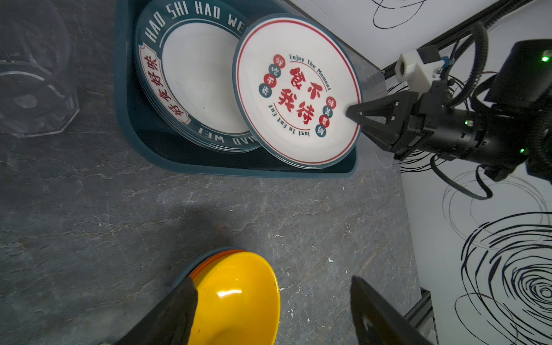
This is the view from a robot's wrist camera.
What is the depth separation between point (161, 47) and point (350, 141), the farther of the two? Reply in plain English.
Point (350, 141) sits 6.4 cm further back.
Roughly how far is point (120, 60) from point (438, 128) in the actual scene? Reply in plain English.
It comes to 34.2 cm.
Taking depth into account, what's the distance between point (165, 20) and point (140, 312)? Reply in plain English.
Best guess: 30.1 cm.
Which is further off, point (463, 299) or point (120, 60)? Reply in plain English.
Point (463, 299) is more distant.
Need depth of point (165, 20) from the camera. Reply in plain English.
Somewhere near 22.5 cm.
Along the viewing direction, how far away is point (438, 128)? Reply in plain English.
Close to 23.9 cm.
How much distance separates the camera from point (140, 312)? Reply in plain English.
About 19.6 cm from the camera.
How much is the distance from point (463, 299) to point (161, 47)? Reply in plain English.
Approximately 89.6 cm.
